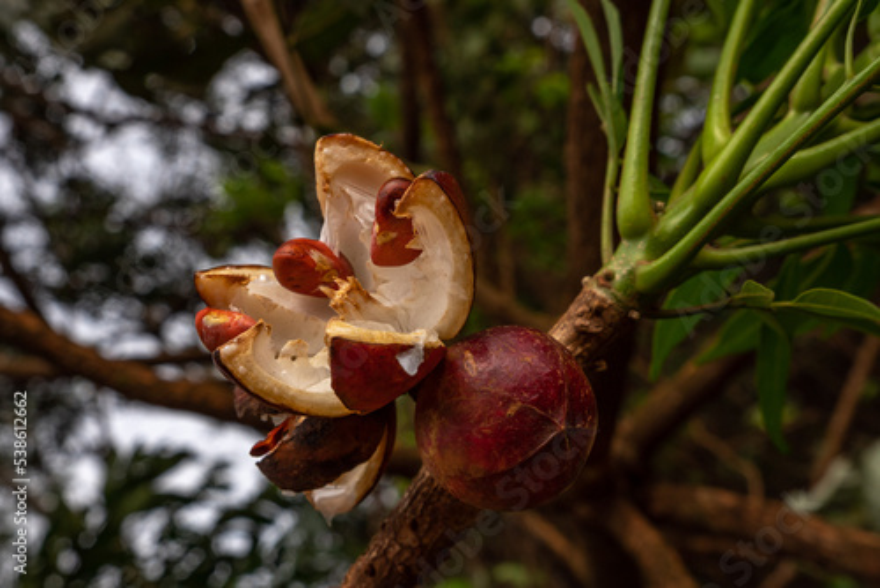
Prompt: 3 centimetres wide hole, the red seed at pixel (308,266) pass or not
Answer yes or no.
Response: Yes

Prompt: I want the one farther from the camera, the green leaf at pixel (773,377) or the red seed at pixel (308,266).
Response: green leaf

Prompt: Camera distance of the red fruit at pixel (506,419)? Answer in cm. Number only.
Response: 23.0

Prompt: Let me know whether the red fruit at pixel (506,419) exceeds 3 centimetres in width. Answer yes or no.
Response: Yes

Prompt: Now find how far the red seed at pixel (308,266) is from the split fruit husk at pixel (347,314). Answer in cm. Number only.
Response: 1.6

